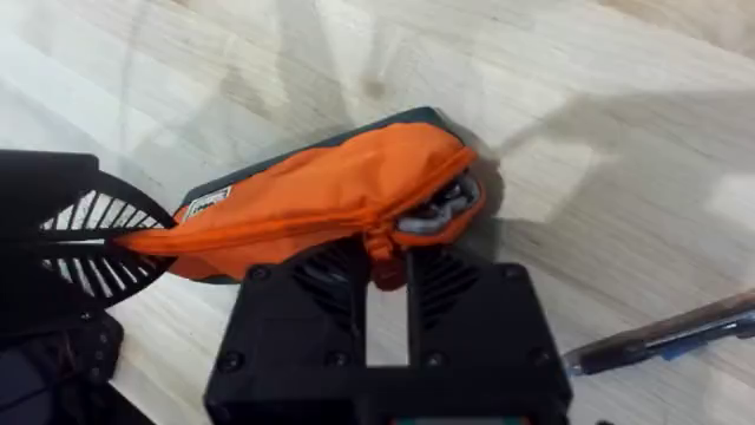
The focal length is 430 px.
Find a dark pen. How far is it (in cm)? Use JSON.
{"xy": [661, 337], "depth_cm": 22.5}
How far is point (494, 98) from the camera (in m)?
0.244
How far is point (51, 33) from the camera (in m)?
0.379
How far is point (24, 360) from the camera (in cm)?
42.8
